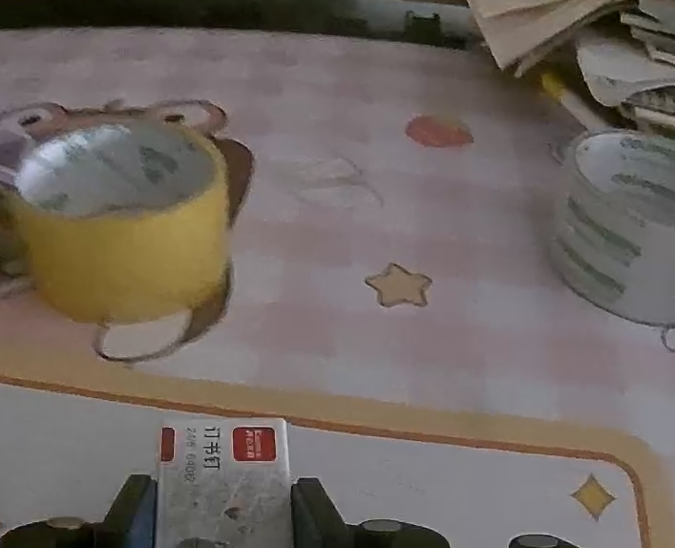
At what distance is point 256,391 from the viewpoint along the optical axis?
0.230 metres

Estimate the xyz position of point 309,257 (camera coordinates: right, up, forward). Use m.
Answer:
(-0.011, 0.007, 0.289)

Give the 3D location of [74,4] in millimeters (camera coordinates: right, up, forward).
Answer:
(-242, 264, 617)

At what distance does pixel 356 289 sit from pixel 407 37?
0.328 metres

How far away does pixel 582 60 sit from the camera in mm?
349

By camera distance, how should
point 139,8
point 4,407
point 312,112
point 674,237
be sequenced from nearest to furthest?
point 4,407
point 674,237
point 312,112
point 139,8

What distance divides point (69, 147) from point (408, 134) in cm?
18.0

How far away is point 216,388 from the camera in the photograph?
22.9 cm

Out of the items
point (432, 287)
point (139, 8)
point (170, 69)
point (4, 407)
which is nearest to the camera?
point (4, 407)

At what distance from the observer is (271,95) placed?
0.410 m

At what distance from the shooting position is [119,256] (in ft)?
0.772

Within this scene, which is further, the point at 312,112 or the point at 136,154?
the point at 312,112

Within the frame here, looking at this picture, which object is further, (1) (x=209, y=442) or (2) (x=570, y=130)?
(2) (x=570, y=130)

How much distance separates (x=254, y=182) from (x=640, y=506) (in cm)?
22.0

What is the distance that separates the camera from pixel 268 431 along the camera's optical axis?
0.143m

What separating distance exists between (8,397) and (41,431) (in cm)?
2.2

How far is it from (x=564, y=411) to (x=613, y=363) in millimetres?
35

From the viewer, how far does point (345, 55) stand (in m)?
0.466

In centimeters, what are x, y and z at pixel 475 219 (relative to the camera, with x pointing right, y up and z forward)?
(6.3, 2.5, 31.7)

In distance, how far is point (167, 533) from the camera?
0.398ft

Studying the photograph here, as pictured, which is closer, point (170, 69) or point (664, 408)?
point (664, 408)

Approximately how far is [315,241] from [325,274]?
22mm

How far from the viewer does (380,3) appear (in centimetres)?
53.2
